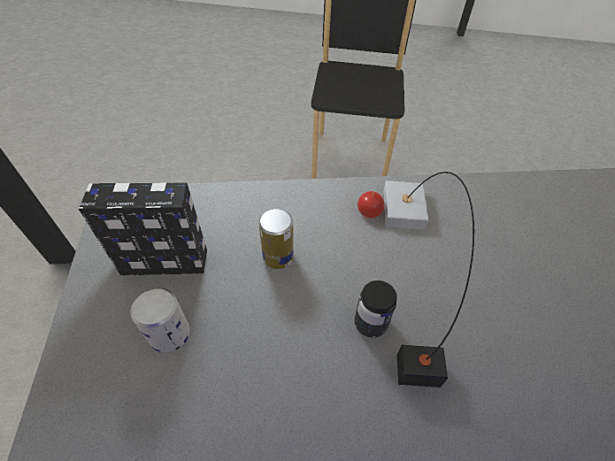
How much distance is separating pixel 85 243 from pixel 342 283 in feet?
1.84

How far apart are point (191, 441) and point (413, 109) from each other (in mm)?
2501

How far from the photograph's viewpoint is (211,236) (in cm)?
91.6

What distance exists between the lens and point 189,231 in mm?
747

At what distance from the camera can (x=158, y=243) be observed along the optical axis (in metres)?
0.77

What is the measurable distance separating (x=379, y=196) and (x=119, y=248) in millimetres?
547

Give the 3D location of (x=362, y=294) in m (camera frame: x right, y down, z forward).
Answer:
(0.096, 0.111, 0.705)

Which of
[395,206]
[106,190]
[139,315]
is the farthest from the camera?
[395,206]

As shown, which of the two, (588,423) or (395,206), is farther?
(395,206)

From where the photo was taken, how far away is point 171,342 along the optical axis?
0.72m

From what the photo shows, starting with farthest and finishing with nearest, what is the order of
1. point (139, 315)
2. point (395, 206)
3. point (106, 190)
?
point (395, 206) → point (106, 190) → point (139, 315)

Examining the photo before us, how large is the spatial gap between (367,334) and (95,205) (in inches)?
20.71

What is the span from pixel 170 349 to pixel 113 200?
0.906 ft

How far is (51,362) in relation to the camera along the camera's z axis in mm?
733

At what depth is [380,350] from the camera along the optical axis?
0.75 metres

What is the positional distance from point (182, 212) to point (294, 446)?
1.400 ft

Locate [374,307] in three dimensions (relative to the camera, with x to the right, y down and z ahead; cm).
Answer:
(11.5, 13.1, 68.7)

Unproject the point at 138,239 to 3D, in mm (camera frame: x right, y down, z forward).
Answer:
(-308, 17, 759)

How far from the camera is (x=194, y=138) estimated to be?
245.8 centimetres

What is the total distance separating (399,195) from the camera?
95.6cm

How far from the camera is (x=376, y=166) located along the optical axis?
2.33 metres

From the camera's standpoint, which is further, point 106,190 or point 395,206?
point 395,206

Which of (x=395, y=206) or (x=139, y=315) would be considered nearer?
(x=139, y=315)
